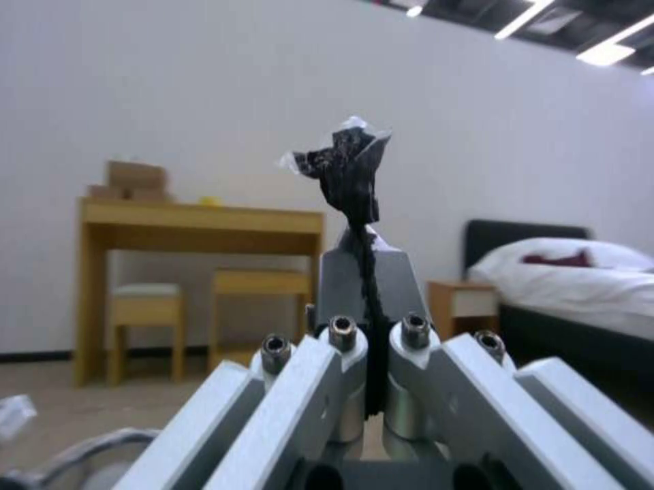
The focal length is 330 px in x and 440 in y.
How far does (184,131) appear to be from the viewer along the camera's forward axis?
2292 mm

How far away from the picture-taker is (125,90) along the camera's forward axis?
2188 millimetres

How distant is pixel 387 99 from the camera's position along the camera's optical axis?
271.1 cm

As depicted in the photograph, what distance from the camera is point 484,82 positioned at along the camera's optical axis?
294.5 cm

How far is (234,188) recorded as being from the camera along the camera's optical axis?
7.813 feet

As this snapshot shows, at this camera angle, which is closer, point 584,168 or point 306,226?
point 306,226

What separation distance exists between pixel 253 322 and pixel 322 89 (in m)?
1.43

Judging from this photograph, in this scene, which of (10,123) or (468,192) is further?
(468,192)

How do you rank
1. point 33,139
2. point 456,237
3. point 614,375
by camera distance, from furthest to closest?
point 456,237, point 33,139, point 614,375

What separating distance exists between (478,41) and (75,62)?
3.10 m

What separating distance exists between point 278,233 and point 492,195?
6.505ft

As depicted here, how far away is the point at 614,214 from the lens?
333.2cm

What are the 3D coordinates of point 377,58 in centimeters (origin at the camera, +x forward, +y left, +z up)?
(269.0, -40.7, 112.6)

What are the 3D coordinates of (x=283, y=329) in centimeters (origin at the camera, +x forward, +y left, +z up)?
(244.9, 32.9, -47.4)

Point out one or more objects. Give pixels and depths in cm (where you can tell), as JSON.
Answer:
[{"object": "dark scrap", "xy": [347, 170]}, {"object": "wooden desk", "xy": [198, 224], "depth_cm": 188.1}]

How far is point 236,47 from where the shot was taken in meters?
2.38

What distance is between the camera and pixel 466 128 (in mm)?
2900

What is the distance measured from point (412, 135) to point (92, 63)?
2332mm
